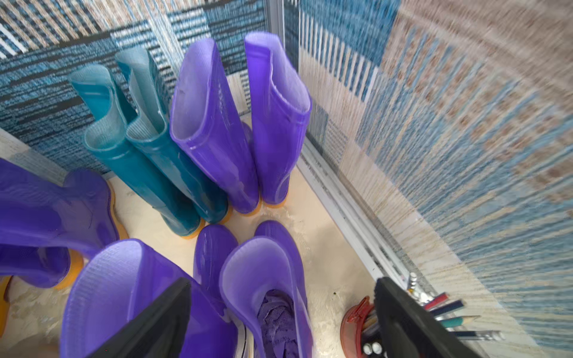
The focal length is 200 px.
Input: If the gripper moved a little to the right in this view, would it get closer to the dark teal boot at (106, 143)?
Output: no
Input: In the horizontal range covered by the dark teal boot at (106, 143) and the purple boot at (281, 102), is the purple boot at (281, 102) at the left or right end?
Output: right
